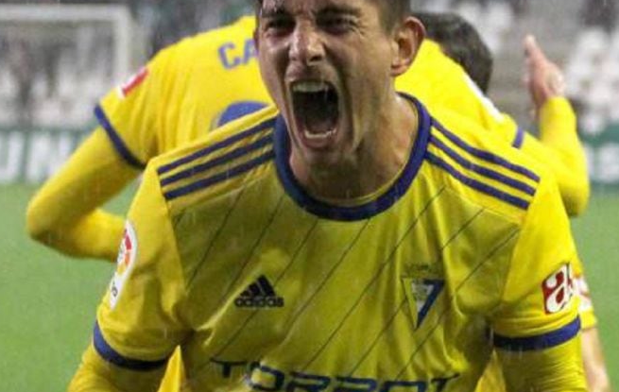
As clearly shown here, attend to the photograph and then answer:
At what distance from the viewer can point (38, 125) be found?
28182 mm

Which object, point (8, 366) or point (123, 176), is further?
point (8, 366)

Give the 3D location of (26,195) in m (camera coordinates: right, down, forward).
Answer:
(-3.47, -0.01, 26.80)

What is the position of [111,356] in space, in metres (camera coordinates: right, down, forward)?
(-0.33, 0.27, 3.68)

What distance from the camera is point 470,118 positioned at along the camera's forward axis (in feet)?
15.2

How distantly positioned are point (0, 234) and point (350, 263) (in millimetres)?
18896

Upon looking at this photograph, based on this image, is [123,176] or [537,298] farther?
[123,176]

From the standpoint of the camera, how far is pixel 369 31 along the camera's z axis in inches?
135

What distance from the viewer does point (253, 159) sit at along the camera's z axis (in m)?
3.61

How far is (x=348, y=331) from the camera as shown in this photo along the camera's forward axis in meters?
3.65

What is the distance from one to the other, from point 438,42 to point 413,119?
1634mm

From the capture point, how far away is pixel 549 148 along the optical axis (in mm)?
4846

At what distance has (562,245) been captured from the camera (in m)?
3.68

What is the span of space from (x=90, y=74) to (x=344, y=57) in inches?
1017

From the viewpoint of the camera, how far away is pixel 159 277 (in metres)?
3.60

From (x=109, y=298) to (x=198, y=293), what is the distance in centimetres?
17

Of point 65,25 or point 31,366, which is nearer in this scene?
point 31,366

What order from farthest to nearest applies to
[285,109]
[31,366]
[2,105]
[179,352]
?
[2,105] > [31,366] > [179,352] > [285,109]

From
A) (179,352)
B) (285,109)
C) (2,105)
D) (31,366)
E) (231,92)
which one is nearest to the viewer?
(285,109)

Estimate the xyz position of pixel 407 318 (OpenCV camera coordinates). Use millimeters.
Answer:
(165, 207, 3651)

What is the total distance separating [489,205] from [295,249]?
1.08ft

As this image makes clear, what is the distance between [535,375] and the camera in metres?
3.74

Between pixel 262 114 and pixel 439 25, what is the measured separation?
5.69ft
